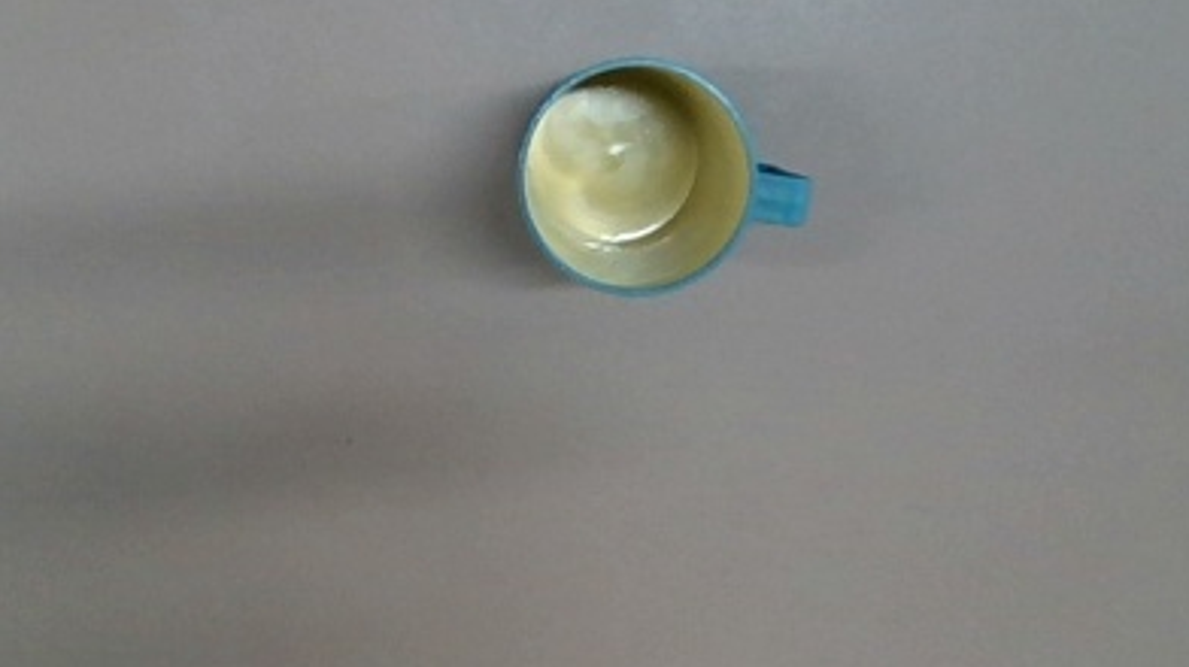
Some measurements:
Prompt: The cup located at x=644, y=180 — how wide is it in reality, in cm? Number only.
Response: 9.7

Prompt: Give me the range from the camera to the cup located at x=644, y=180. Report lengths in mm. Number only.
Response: 494

